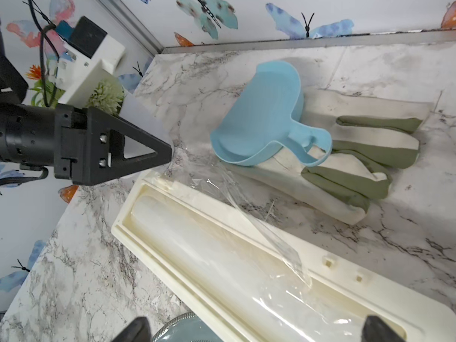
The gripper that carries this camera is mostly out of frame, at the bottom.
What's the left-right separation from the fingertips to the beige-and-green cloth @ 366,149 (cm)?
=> 11.7cm right
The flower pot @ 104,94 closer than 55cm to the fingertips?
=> yes
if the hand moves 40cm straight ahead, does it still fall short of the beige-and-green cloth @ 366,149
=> no
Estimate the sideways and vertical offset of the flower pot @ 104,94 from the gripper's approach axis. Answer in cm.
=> 18.3cm left and 4.6cm up
